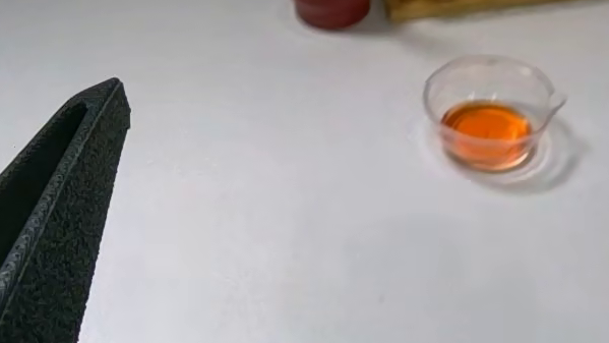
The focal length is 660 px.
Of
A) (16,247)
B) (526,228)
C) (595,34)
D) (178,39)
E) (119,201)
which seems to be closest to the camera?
(16,247)

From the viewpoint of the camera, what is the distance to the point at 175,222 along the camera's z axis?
1.475 feet

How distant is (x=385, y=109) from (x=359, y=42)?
8.9 centimetres

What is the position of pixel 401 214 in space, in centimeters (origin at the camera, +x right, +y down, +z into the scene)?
(6.3, 2.7, 43.1)

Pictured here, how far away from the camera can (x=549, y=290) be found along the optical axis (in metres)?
0.381

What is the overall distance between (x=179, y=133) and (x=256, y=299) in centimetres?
16.4

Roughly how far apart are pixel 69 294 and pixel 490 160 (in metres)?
0.381

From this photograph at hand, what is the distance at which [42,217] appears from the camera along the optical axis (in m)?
0.092

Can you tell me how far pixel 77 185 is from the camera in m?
0.102

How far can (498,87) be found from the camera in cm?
50.2

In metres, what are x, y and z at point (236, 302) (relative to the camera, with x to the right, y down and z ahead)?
(-0.040, 0.078, 0.402)

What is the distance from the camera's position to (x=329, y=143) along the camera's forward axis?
0.482 m

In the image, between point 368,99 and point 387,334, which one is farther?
point 368,99

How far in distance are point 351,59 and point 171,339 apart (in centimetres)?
27.0

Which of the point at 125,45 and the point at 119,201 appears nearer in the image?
the point at 119,201

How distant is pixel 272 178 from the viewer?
0.465m

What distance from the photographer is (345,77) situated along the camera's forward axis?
0.530 m

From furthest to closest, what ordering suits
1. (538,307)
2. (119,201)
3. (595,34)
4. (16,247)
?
(595,34)
(119,201)
(538,307)
(16,247)

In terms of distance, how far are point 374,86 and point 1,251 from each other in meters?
0.447

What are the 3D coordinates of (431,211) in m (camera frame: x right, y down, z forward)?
(0.083, 0.025, 0.429)

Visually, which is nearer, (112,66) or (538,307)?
(538,307)

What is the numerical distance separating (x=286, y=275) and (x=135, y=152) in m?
0.165

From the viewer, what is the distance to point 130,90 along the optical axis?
1.796ft
